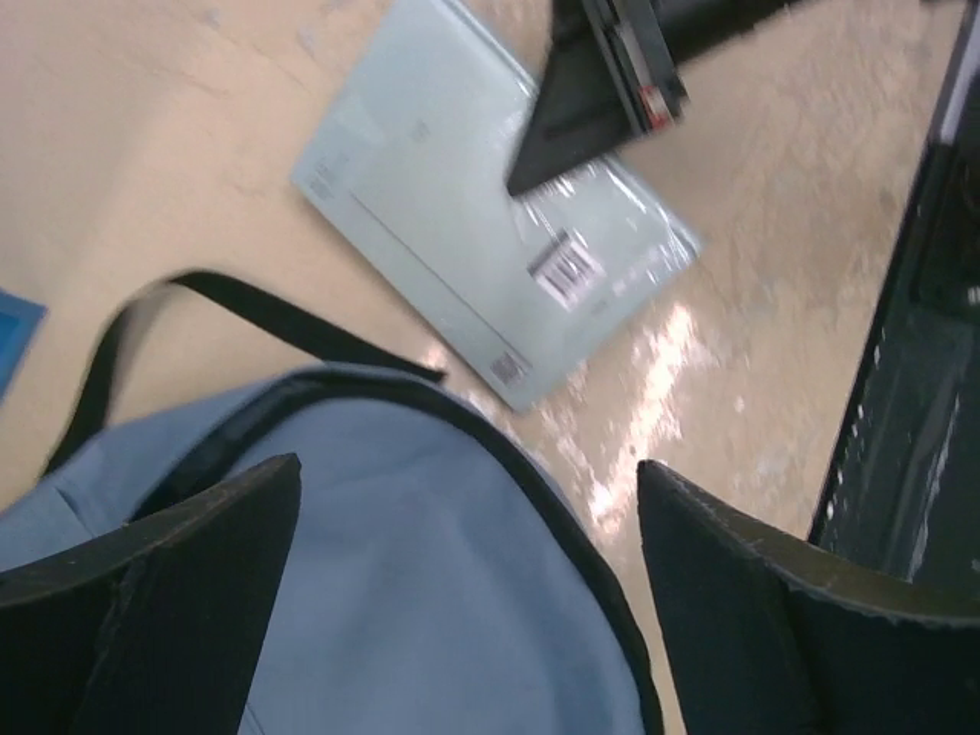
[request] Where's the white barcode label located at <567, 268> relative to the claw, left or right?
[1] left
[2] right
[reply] 2
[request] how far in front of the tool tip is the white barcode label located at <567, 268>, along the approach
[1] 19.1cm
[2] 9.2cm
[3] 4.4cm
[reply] 1
